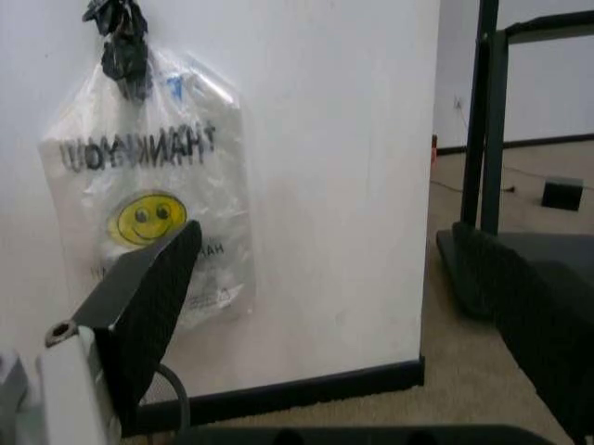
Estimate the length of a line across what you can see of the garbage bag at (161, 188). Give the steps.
True span ≈ 31.4 cm
Endpoints: (53, 198), (245, 182)
Span in pixels = √((245 − 53)² + (198 − 182)²) = 193 px
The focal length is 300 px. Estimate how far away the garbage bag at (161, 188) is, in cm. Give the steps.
Depth = focal length × true span / span in pixels = 300 × 31.4 / 193 = 48.8 cm
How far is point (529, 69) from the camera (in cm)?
258.8
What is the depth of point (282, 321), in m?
0.603
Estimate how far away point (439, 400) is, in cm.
64.4
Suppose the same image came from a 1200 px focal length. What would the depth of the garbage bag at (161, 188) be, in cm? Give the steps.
Depth = focal length × true span / span in pixels = 1200 × 31.4 / 193 = 195.2 cm
